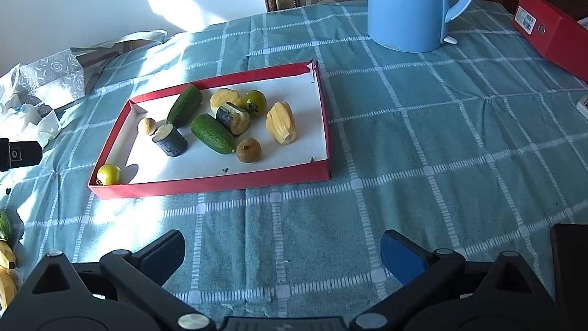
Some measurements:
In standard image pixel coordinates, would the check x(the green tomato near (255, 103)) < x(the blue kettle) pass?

yes

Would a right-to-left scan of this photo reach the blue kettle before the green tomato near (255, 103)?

yes

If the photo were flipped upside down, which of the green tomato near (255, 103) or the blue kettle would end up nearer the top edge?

the green tomato

